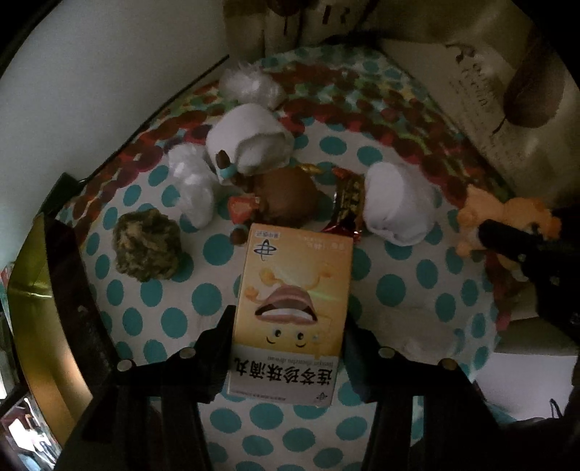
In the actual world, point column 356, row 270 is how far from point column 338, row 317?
6.4 centimetres
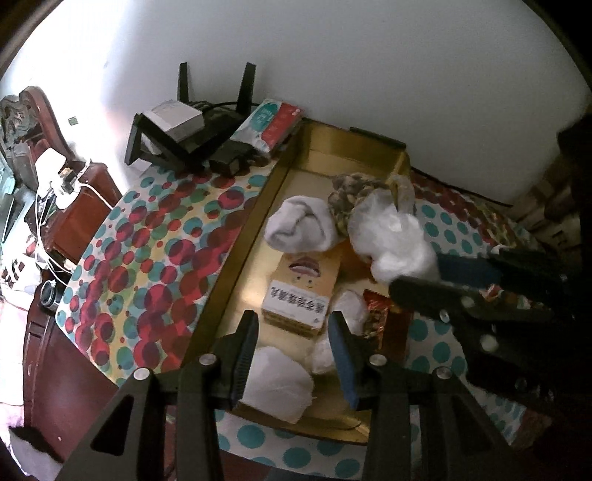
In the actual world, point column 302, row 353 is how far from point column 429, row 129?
37.2 centimetres
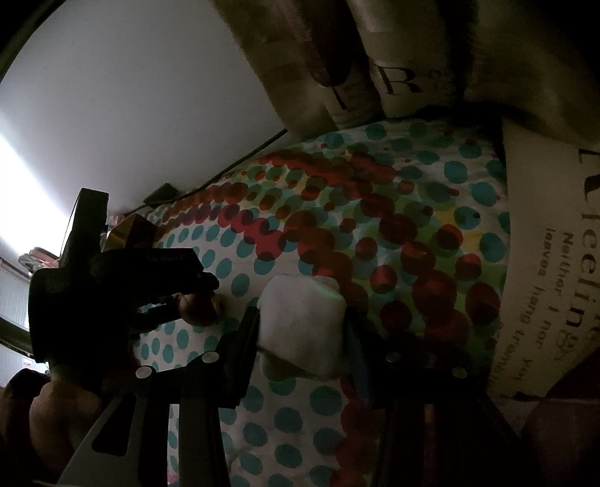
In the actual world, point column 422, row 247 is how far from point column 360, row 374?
12.0 centimetres
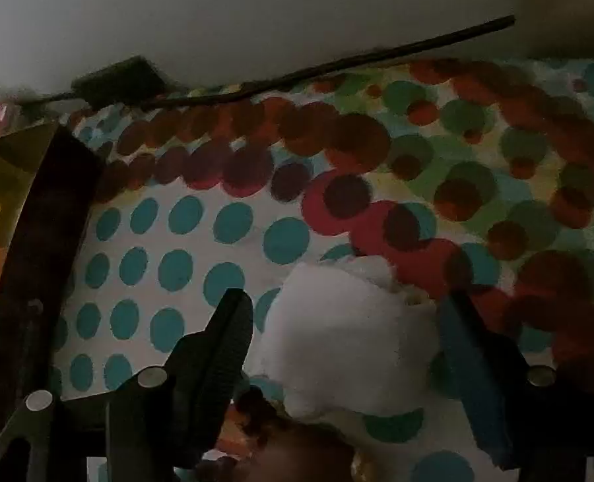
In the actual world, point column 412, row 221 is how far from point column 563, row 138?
8.7 centimetres
